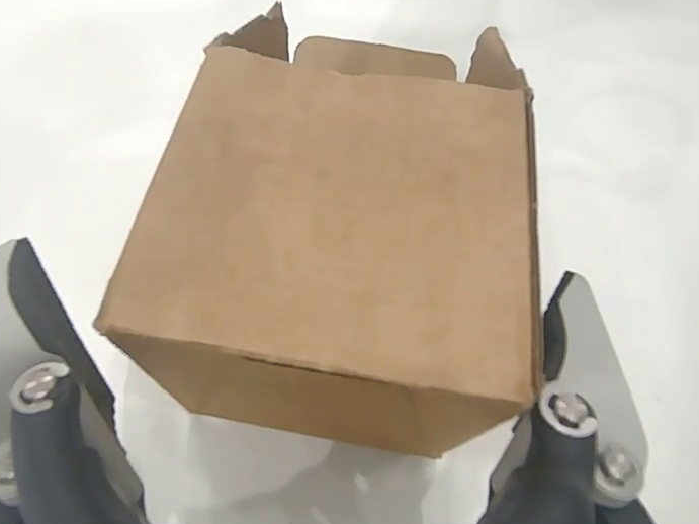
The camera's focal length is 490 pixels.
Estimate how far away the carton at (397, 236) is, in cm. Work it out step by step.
Physical size ≈ 8.5 cm
Edges: (140, 207), (538, 253)
Size in pixels = √((538 - 140)² + (253 - 207)²) = 401 px
Depth = focal length × physical size / size in pixels = 490 × 8.5 / 401 = 10.4 cm
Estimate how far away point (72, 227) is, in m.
0.198
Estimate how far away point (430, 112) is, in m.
0.118
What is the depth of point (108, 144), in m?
0.220
